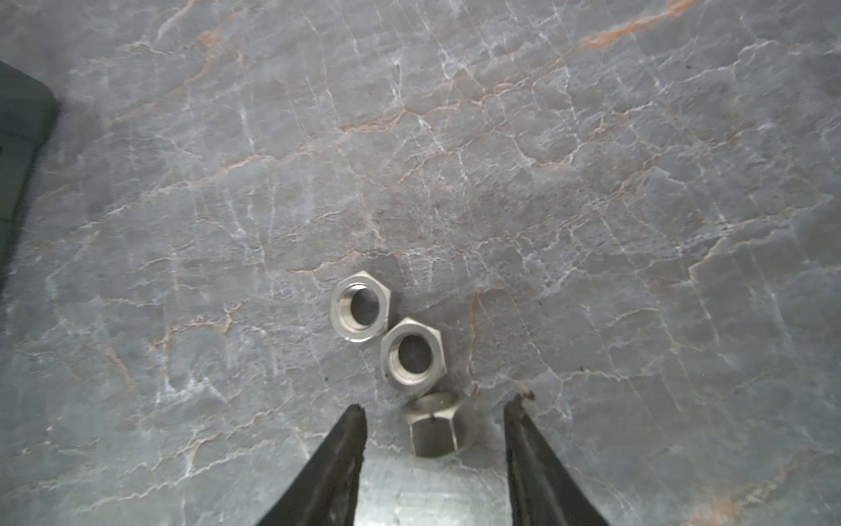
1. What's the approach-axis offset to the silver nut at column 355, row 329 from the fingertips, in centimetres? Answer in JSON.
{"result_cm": 3}
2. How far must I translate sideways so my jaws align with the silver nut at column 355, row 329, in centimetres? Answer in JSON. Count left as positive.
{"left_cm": 3}
